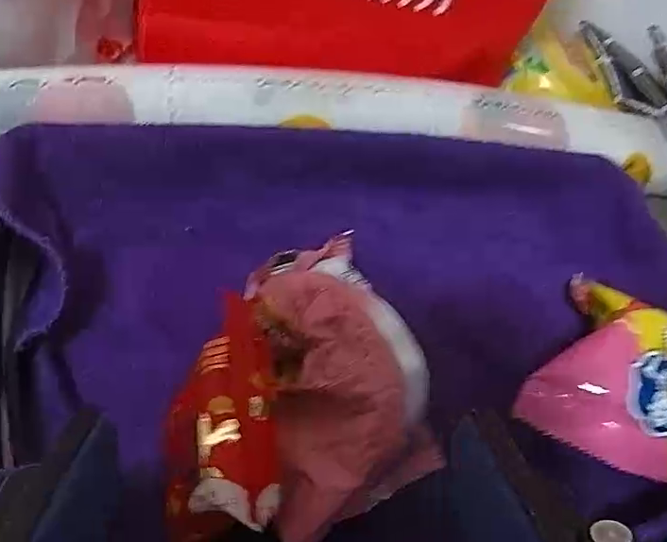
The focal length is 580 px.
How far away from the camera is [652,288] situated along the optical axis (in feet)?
0.962

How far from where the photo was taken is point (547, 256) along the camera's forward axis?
29.8 centimetres

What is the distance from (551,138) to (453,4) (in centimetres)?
9.5

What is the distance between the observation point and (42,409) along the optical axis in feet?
0.524

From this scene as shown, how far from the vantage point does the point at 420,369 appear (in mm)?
166

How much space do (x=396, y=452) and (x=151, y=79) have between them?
7.06 inches

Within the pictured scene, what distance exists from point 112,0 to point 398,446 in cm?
30.7

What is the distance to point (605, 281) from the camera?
0.978 feet

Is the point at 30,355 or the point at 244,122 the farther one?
the point at 244,122

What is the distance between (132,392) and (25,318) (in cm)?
4.4

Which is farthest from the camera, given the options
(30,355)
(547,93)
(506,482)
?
(547,93)

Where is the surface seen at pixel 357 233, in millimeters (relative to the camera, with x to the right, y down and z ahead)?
(11, -17, 267)

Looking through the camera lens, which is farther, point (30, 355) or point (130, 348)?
point (130, 348)

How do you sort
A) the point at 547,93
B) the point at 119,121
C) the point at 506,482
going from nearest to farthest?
the point at 506,482 < the point at 119,121 < the point at 547,93

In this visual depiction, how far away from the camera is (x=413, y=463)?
16.5 centimetres

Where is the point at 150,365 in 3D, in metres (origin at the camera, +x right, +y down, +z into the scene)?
(-0.063, 0.033, 0.193)

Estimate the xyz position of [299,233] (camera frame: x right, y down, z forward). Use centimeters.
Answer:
(-1.5, -1.6, 25.6)

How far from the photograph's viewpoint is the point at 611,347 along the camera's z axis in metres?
0.203

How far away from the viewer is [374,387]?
0.154 meters

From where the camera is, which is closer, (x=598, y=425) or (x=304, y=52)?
(x=598, y=425)

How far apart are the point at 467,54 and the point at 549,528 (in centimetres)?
30.3

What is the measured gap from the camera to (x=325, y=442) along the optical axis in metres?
0.147

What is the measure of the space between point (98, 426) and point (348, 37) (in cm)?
26.1
